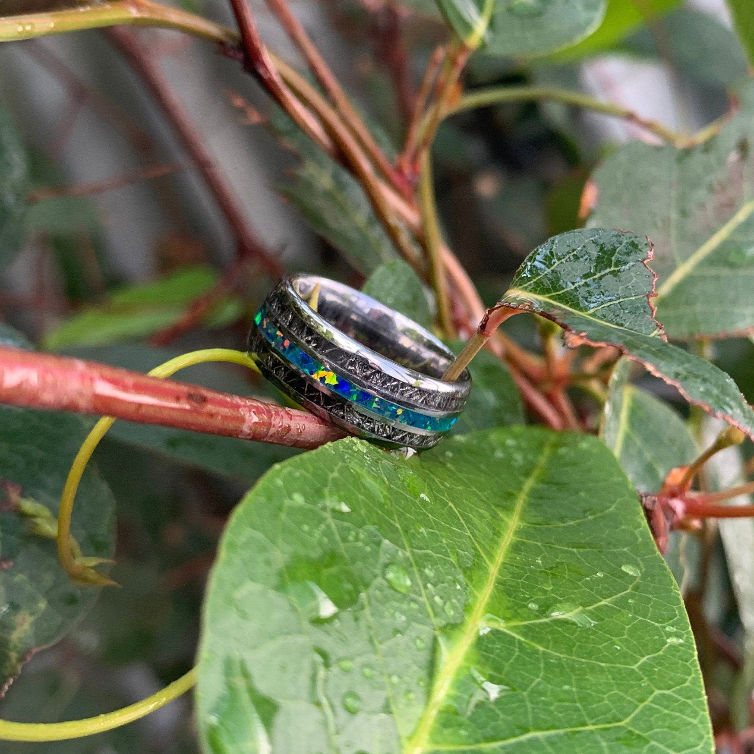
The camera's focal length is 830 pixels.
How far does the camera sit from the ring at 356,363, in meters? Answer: 0.079 meters.
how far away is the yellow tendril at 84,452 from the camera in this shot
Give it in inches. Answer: 2.9 inches.
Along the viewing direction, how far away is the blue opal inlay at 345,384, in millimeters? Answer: 78 millimeters.
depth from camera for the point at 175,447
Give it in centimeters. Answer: 9.9 centimeters.
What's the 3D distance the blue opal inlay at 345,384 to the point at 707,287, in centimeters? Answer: 5.5 centimeters.
